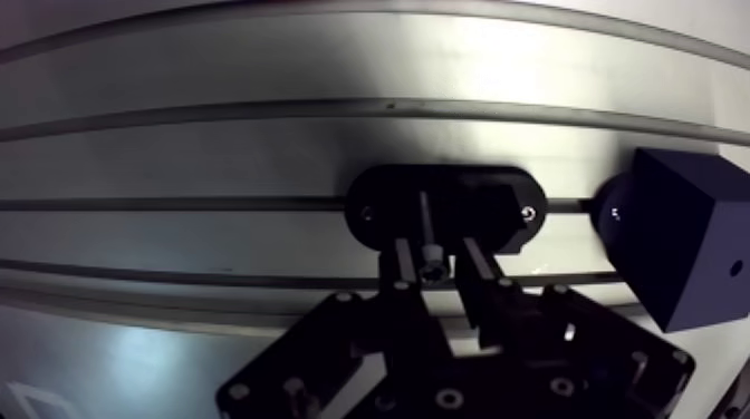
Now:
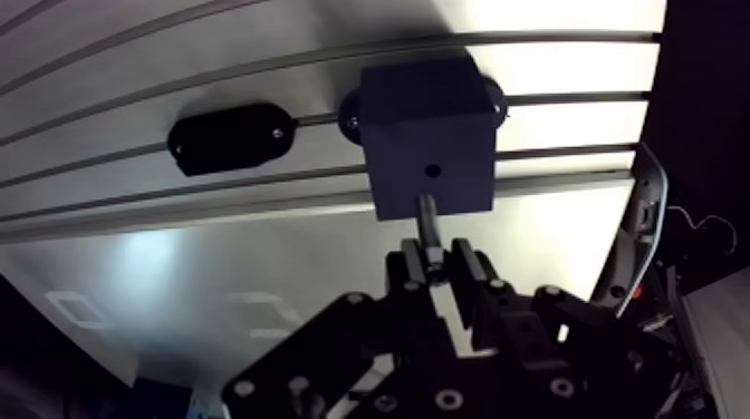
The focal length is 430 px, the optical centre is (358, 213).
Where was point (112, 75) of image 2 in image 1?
[287, 59]
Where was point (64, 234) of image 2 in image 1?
[71, 311]
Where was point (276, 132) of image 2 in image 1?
[531, 210]
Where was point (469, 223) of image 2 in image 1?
hidden
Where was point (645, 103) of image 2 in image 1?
out of view
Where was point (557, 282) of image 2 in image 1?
[687, 411]
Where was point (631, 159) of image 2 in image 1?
out of view
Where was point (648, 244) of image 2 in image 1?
out of view
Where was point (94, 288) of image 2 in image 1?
[91, 397]
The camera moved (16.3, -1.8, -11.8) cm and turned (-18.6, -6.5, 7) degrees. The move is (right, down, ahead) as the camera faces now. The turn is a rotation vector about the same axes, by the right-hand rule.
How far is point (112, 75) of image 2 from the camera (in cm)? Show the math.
In image 1: (287, 59)
Lens distortion: too large to triangulate
Estimated depth ~ 27.6 cm
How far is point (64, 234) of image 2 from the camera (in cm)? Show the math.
In image 1: (71, 311)
Lens distortion: too large to triangulate
Estimated depth ~ 39.9 cm
